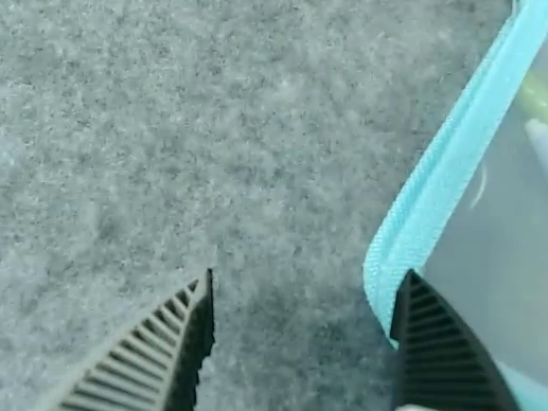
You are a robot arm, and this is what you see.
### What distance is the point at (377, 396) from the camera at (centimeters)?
About 15.8 centimeters

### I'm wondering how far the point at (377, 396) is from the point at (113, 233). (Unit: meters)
About 0.102 meters

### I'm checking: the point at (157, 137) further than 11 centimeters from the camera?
Yes

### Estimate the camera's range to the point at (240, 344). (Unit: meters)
About 0.157 meters

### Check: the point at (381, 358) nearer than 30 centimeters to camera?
Yes

